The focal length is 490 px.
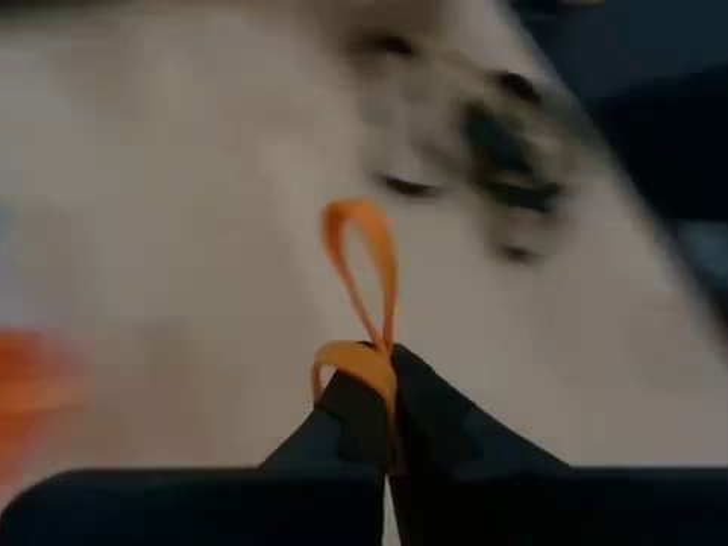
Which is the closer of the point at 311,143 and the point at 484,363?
the point at 484,363

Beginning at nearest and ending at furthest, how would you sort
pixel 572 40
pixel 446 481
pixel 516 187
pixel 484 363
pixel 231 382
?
1. pixel 446 481
2. pixel 231 382
3. pixel 484 363
4. pixel 516 187
5. pixel 572 40

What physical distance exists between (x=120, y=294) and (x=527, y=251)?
26.4 cm

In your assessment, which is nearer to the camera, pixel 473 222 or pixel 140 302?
pixel 140 302

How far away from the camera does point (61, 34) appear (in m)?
0.370

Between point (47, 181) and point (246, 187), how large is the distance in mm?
132

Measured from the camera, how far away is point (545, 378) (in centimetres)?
30.5

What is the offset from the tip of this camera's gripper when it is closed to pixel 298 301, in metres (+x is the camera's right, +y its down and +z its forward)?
(-0.047, -0.002, 0.195)

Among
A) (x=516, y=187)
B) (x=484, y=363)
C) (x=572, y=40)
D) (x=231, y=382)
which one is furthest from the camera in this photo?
(x=572, y=40)

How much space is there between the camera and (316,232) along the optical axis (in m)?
0.325

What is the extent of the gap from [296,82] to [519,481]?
37.5 centimetres

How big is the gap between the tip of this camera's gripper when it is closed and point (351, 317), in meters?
0.196

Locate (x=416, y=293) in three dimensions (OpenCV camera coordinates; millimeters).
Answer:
(33, 13, 317)

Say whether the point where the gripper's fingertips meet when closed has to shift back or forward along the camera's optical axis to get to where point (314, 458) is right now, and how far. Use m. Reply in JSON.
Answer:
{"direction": "back", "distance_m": 0.051}

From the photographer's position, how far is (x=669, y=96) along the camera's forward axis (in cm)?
40.2

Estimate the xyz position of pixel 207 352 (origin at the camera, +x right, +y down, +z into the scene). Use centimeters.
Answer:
(-9.3, 4.7, 28.6)

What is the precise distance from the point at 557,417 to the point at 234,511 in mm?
297

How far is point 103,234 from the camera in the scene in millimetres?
307

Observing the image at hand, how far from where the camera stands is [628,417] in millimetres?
301

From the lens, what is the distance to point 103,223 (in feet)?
1.018

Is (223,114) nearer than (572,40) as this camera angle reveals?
Yes

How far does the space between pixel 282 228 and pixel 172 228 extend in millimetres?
72

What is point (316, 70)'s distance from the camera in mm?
381

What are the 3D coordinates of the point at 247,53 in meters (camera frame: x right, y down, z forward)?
(-0.091, -0.172, 0.381)

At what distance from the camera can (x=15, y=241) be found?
0.980ft

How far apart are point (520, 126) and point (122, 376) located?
1.028ft

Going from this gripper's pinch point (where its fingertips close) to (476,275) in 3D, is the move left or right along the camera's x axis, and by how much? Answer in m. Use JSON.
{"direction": "right", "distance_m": 0.069}
